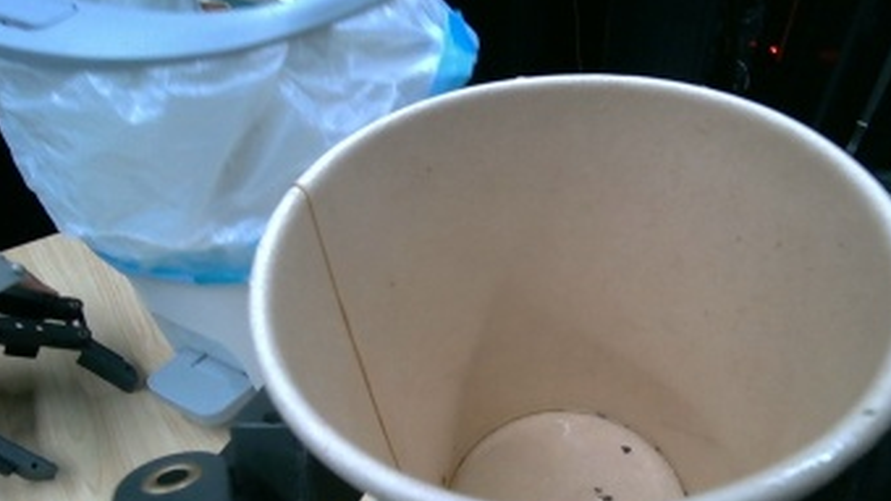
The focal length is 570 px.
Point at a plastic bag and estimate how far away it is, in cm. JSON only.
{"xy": [163, 148], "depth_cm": 23.3}
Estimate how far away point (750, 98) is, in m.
1.92
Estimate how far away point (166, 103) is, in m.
0.22
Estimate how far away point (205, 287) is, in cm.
30.1
